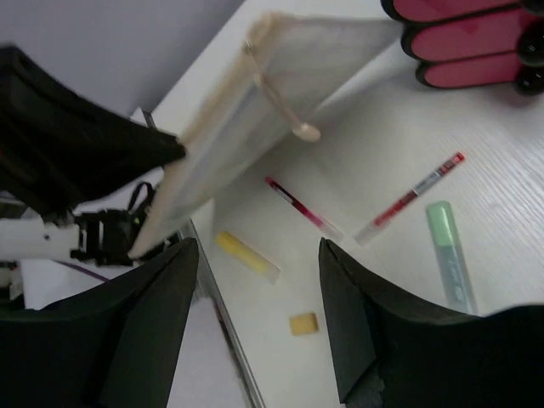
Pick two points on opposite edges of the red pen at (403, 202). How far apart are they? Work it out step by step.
True span ≈ 14.2 cm
Opposite edges: (357, 241), (462, 154)
Apparent span = √((462 − 357)² + (241 − 154)²) = 136 px
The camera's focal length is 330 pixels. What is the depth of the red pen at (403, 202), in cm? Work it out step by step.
Distance = focal length × true span ÷ apparent span = 330 × 14.2 ÷ 136 = 34.5 cm
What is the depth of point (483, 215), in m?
0.320
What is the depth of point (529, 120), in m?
0.310
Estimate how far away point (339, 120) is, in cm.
42.3
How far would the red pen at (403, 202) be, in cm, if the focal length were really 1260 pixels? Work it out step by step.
Distance = focal length × true span ÷ apparent span = 1260 × 14.2 ÷ 136 = 131.6 cm
